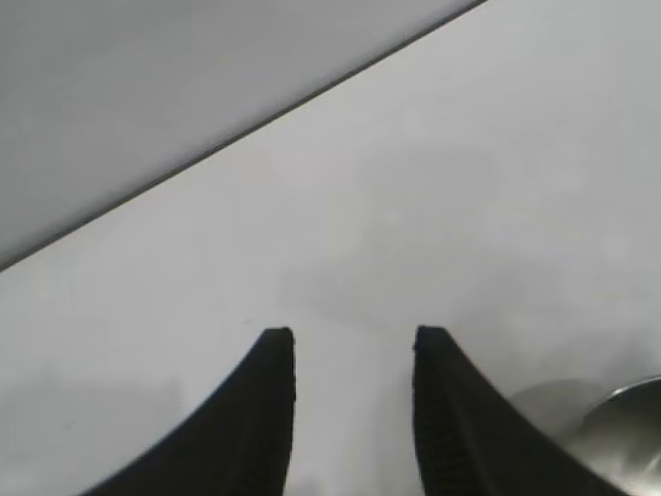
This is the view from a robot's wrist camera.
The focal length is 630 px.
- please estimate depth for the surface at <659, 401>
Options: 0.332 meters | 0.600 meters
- 0.332 meters
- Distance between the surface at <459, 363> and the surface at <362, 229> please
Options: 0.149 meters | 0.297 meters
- 0.297 meters
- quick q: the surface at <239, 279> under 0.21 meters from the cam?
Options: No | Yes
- No
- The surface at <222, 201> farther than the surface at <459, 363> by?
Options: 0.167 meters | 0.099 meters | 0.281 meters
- 0.281 meters
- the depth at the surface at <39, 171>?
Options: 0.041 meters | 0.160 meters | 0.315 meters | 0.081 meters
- 0.315 meters
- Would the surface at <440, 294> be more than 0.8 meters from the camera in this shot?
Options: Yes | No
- No
